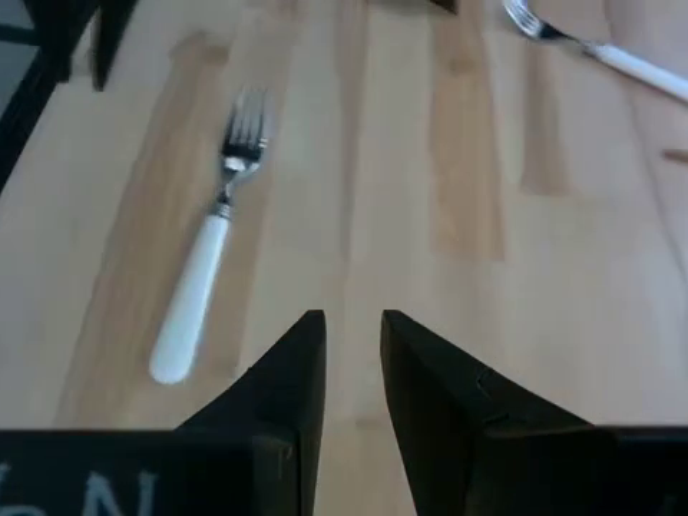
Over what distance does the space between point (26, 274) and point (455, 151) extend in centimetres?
24.2

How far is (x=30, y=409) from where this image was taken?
18.9cm

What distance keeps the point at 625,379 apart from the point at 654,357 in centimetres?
2.2

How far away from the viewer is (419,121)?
293mm

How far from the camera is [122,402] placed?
0.643 ft

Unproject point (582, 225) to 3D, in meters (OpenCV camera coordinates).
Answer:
(0.136, -0.019, 0.273)

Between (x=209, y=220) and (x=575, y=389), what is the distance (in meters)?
0.199

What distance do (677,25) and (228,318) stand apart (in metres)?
0.410

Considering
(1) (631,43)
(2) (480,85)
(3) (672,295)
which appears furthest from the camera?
(1) (631,43)

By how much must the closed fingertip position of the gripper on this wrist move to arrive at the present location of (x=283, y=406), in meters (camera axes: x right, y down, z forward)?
(-0.013, 0.003, -0.047)

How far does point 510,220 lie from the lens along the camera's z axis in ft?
0.880

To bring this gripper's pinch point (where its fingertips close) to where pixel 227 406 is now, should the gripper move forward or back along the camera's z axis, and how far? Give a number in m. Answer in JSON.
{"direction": "back", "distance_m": 0.048}

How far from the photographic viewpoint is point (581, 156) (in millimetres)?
297

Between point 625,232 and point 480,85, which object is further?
point 480,85

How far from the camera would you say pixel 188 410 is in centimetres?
19.9

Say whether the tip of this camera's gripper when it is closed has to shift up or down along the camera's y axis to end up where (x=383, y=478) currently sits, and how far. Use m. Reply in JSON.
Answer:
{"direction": "down", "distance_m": 0.076}

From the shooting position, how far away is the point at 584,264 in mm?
261

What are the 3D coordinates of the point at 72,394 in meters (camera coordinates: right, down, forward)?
(-0.117, 0.059, 0.194)

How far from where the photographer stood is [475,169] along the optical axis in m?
0.281

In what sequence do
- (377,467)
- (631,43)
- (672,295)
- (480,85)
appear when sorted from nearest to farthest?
1. (377,467)
2. (672,295)
3. (480,85)
4. (631,43)

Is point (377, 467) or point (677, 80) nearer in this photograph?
point (377, 467)

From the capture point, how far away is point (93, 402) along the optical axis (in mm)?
194

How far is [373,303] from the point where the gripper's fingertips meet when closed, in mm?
124

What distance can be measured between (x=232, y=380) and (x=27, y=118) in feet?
0.635

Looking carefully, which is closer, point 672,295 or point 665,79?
point 672,295

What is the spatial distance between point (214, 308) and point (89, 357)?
59mm

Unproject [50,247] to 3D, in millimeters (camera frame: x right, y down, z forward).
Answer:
(-145, -5, 222)
